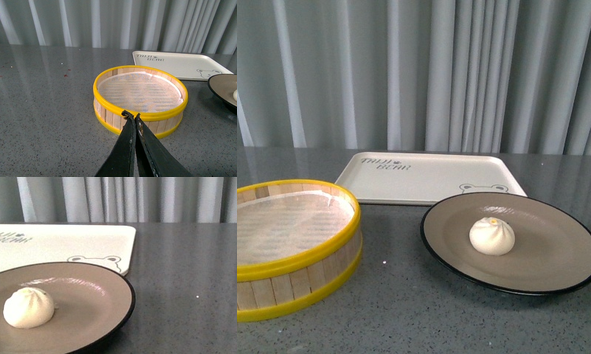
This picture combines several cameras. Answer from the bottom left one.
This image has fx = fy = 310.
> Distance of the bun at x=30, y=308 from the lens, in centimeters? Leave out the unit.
35.8
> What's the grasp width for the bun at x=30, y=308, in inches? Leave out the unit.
2.2
